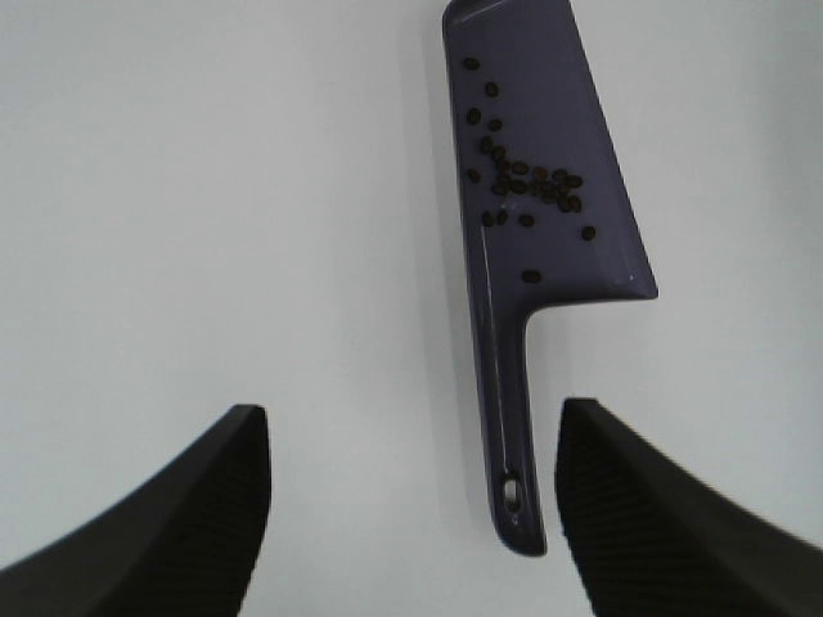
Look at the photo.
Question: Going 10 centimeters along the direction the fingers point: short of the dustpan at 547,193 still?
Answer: Yes.

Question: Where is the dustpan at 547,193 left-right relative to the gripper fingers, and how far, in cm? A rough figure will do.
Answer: Right by 9 centimeters.

